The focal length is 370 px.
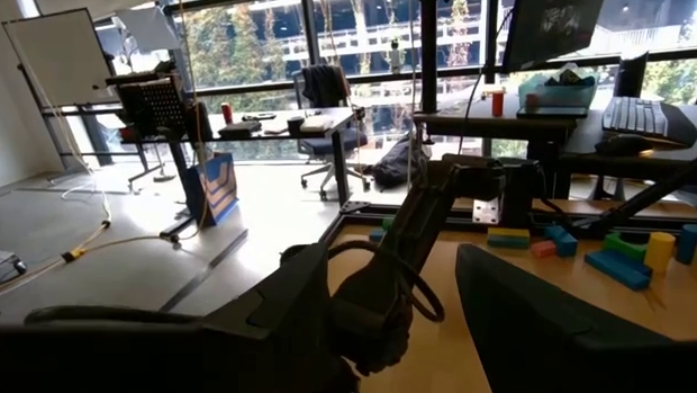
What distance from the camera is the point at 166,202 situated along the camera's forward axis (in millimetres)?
3455

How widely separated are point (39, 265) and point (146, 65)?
2.059 m

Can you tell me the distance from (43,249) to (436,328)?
11.167ft

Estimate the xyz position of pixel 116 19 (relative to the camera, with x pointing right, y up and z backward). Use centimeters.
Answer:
(-225.2, 171.2, -351.2)

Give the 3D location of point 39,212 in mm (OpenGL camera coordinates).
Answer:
(-3029, -155, -3538)

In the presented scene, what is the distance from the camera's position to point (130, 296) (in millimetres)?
2151

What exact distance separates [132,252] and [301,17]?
247.0 centimetres

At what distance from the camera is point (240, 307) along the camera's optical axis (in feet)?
0.216

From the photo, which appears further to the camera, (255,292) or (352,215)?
(352,215)

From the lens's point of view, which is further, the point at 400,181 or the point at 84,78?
the point at 84,78

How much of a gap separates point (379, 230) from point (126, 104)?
7.510 ft

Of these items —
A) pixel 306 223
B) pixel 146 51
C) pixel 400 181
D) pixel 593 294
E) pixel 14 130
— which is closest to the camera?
pixel 593 294

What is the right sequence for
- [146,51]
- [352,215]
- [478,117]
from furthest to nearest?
[146,51] → [478,117] → [352,215]

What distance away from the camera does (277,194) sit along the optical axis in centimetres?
341.8

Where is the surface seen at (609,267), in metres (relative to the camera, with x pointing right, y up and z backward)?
(0.421, -0.114, -0.578)

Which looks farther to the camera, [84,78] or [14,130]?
[14,130]

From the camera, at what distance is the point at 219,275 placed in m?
2.274

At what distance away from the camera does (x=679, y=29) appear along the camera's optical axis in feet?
8.781

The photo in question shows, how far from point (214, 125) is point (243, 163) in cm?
153.9

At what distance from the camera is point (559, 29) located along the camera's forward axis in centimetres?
105.4

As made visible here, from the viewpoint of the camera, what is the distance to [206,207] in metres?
2.894

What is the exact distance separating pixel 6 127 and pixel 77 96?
1.370 metres

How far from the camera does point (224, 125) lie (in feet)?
8.051
